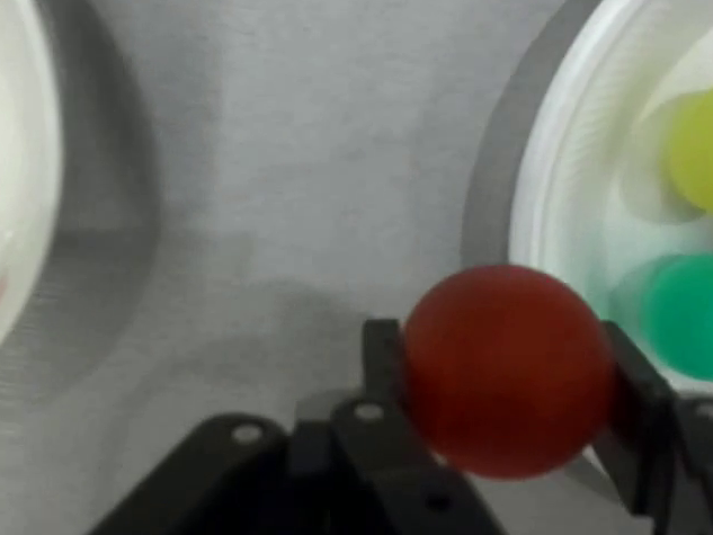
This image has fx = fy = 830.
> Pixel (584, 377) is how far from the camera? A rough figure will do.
About 15 centimeters
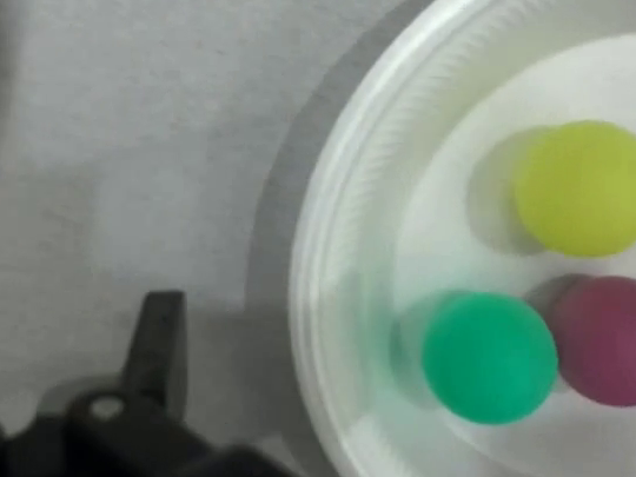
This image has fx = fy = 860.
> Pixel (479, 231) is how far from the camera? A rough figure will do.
About 28 centimeters
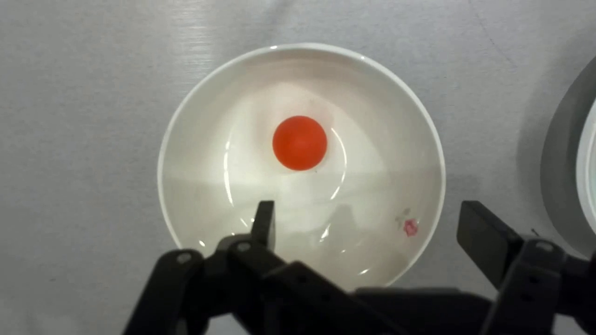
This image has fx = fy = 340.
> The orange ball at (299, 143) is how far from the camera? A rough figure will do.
About 24 centimeters
